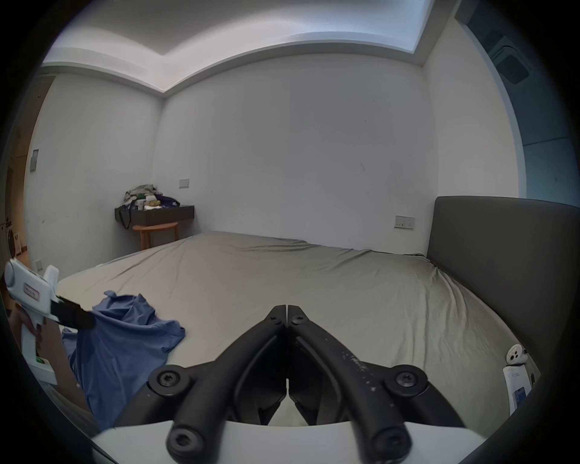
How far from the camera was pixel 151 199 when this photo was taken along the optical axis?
1.243m

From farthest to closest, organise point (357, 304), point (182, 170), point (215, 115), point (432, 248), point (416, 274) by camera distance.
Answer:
point (182, 170)
point (215, 115)
point (432, 248)
point (416, 274)
point (357, 304)

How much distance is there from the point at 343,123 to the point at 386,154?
423mm

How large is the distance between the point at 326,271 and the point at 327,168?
81.1 cm

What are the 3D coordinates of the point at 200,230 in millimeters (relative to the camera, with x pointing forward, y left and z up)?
(1690, 973, 24)

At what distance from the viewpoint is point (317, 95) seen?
1151 mm

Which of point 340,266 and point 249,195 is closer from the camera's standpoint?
point 340,266

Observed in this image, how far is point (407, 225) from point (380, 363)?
1177 millimetres

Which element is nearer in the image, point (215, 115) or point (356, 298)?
point (356, 298)

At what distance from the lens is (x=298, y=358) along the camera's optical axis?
0.076 m

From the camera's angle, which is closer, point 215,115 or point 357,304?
point 357,304

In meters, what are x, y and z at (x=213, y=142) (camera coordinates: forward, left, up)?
(1.473, 0.776, 0.916)

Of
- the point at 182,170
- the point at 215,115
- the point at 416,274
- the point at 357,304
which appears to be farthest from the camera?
the point at 182,170

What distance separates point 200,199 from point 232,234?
574 millimetres

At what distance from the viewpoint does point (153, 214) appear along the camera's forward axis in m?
1.169

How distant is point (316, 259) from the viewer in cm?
103.0

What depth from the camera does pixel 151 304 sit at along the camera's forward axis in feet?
1.426

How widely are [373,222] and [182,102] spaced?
102.06 inches

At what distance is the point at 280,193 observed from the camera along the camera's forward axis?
4.568 ft

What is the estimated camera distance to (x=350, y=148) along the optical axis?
3.869 feet

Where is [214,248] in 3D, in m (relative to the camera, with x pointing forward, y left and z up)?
(1.094, 0.520, -0.108)

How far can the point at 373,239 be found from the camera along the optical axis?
125.7cm

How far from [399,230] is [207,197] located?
1.781m
